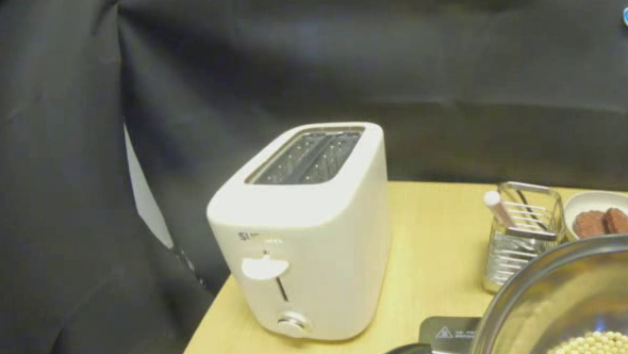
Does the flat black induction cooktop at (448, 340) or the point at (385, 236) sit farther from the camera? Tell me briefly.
The point at (385, 236) is deeper.
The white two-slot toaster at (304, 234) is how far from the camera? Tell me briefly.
The depth is 26.0 centimeters.
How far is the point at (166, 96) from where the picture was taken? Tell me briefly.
Somewhere near 65.3 centimeters.
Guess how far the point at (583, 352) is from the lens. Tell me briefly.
About 13.4 centimeters.
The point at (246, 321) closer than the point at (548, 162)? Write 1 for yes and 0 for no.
1
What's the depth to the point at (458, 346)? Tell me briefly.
Around 23.2 centimeters.
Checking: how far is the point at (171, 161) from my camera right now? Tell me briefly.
The point at (171, 161) sits about 73.7 centimeters away.
